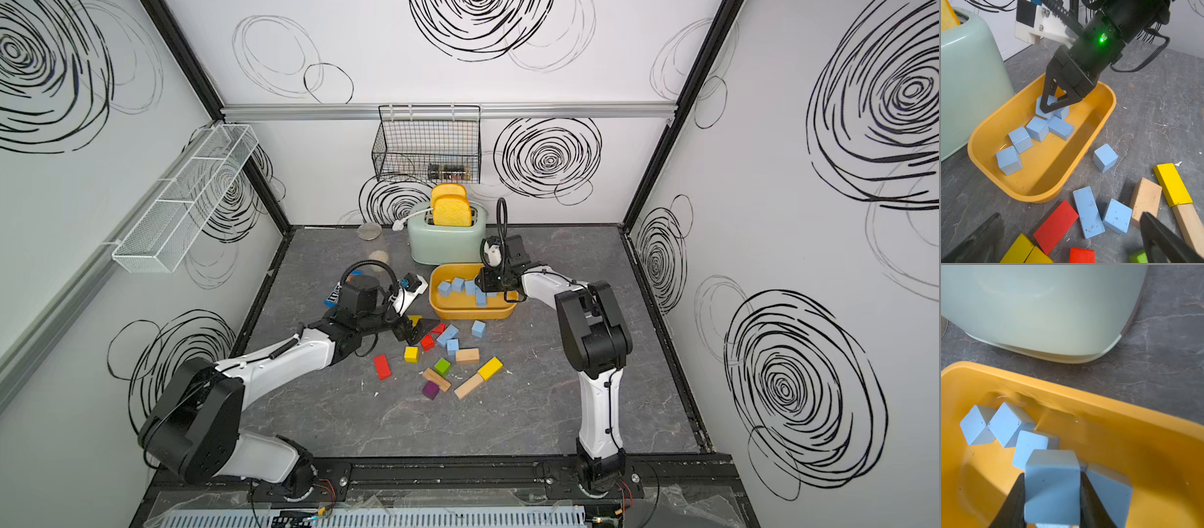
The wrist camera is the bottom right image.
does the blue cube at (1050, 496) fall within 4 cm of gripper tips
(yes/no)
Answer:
Yes
